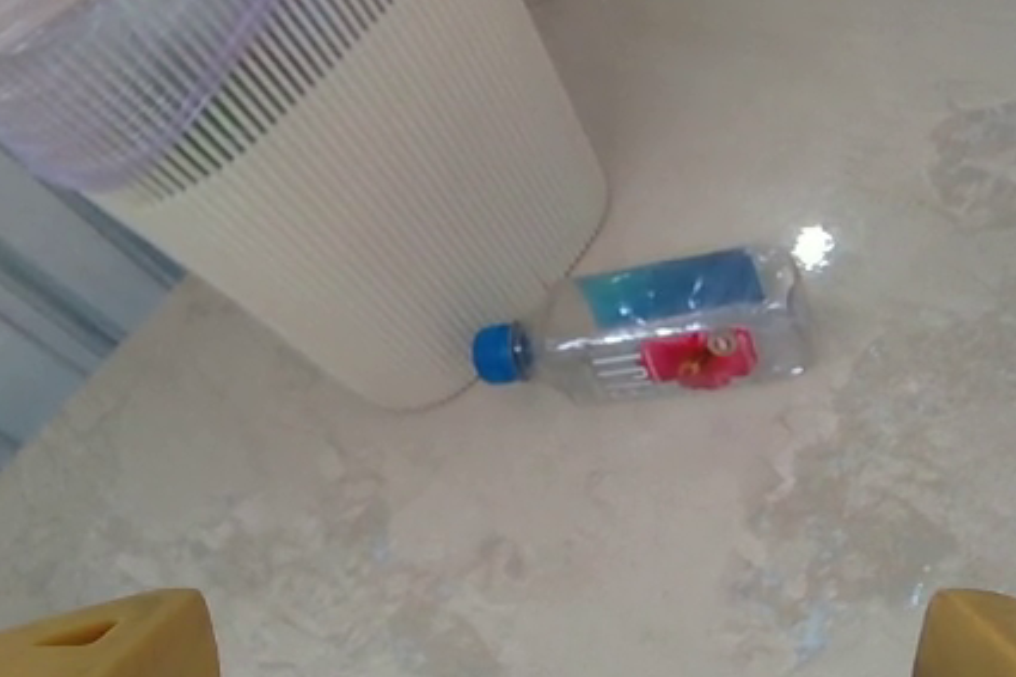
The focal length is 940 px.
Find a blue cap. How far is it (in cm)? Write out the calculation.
Location: (503, 352)
Endpoints: (500, 324), (500, 383)
Apparent span = 383 - 324 = 59 px
Real span ~ 3.0 cm
Depth = focal length * real span / apparent span = 940 * 3.0 / 59 = 47.8 cm
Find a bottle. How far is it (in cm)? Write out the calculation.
Location: (715, 321)
Endpoints: (473, 360), (803, 305)
Apparent span = sqrt((803 - 473)**2 + (360 - 305)**2) = 335 px
Real span ~ 16.3 cm
Depth = focal length * real span / apparent span = 940 * 16.3 / 335 = 45.7 cm
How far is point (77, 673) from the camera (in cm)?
7.3
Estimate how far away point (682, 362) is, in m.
0.428
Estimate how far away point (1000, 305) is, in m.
0.414
